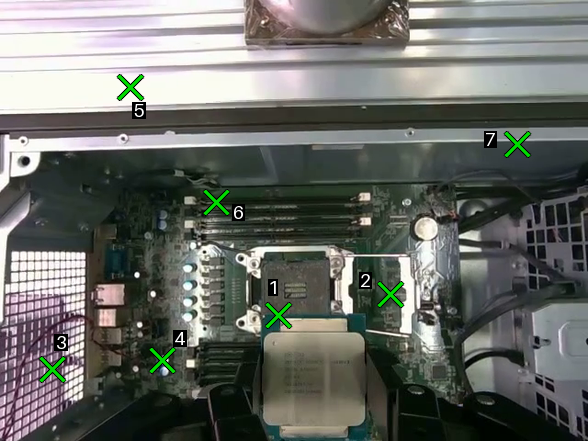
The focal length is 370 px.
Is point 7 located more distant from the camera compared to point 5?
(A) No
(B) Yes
(A) No
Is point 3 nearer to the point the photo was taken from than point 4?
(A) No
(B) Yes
(B) Yes
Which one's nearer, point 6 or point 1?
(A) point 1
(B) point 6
(A) point 1
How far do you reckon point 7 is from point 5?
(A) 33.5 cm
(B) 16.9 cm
(A) 33.5 cm
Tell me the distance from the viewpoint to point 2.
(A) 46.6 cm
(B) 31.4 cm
(B) 31.4 cm
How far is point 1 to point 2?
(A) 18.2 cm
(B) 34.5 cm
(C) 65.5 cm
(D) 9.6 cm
(A) 18.2 cm
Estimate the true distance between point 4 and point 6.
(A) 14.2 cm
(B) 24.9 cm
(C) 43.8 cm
(A) 14.2 cm
